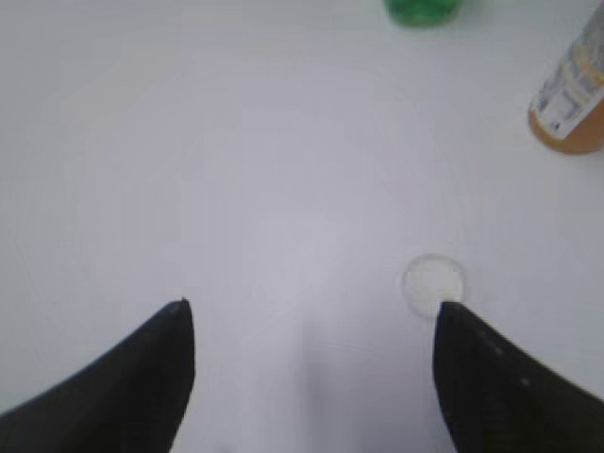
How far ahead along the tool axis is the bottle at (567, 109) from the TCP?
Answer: About 16.3 cm
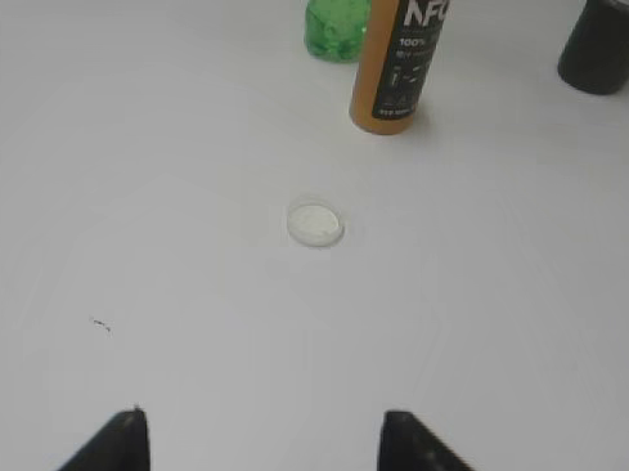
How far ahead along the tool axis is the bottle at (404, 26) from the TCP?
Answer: About 35.4 cm
